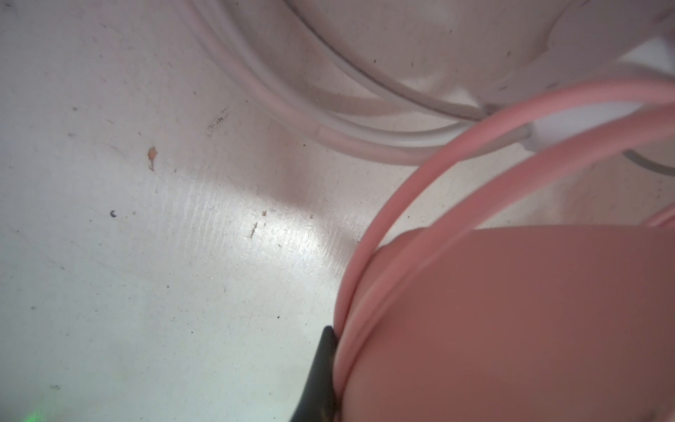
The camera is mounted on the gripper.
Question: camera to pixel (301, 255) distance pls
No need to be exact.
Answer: 0.14 m.

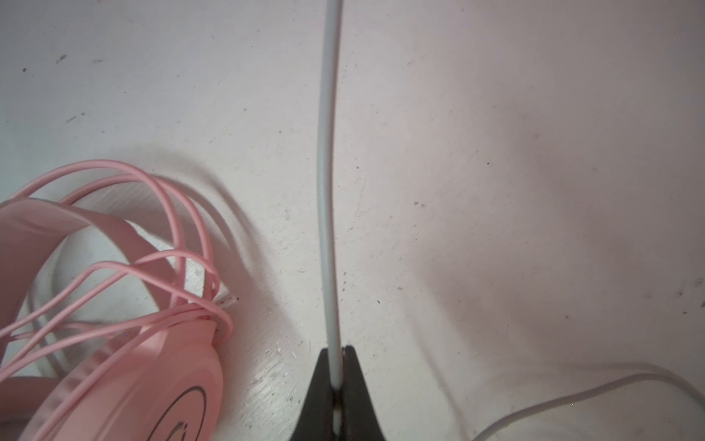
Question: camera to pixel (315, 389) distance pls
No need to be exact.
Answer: 0.07 m.

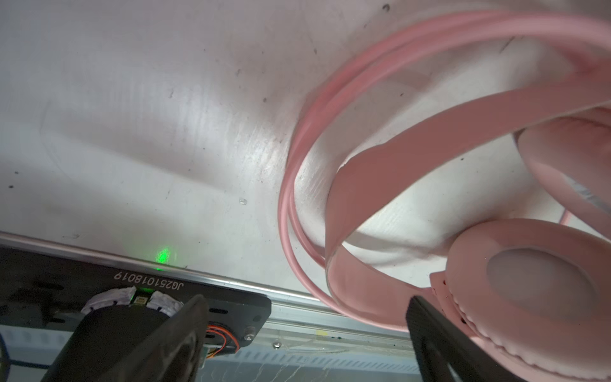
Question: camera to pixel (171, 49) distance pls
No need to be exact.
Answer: 0.09 m.

